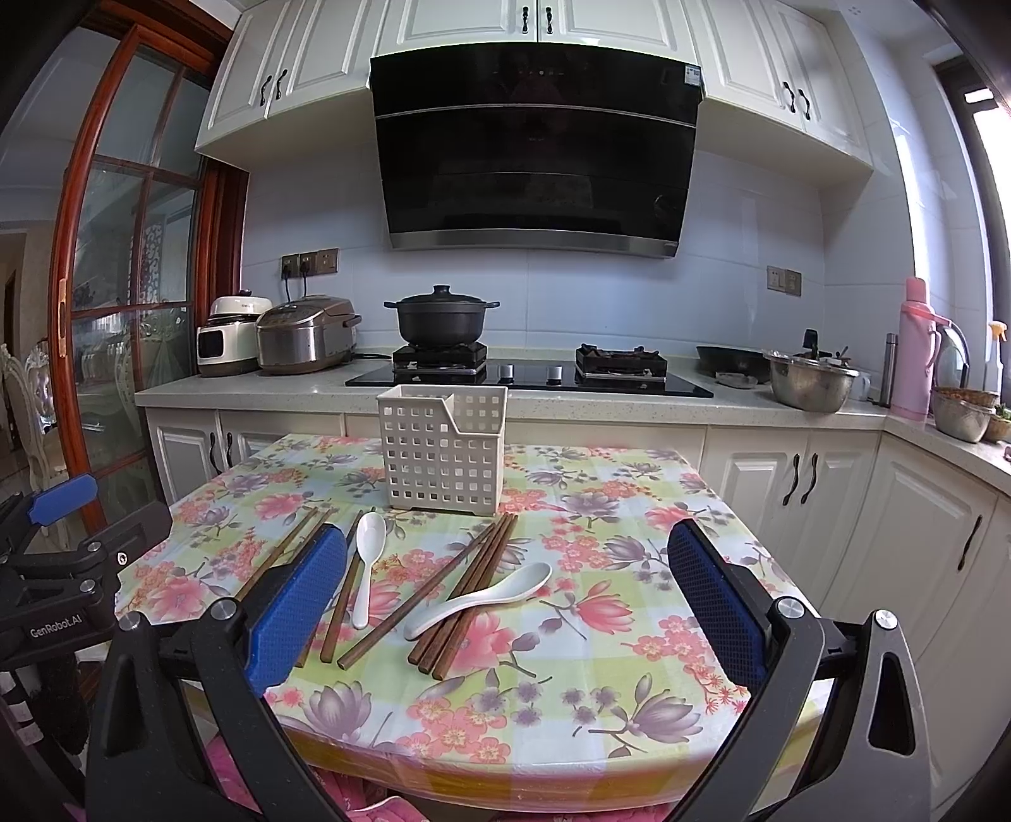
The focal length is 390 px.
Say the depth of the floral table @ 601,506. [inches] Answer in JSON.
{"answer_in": 19.8}

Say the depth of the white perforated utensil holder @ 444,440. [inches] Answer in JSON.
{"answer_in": 17.9}

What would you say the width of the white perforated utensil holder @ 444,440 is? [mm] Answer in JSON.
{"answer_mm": 149}

